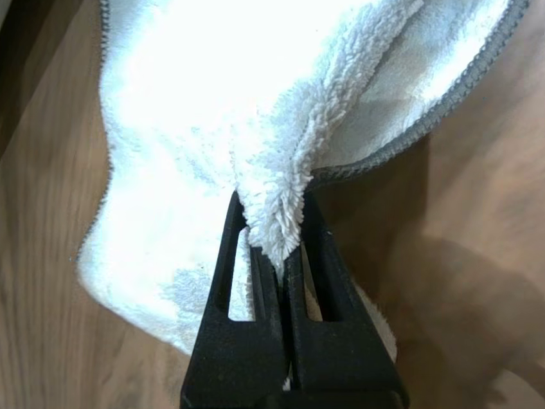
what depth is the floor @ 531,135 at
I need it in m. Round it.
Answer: Approx. 0.14 m
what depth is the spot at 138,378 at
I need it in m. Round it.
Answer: Approx. 0.26 m
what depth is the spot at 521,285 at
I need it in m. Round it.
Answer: Approx. 0.15 m
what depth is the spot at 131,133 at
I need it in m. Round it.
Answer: Approx. 0.18 m
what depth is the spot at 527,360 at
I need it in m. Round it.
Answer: Approx. 0.16 m
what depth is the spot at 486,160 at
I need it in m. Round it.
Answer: Approx. 0.14 m
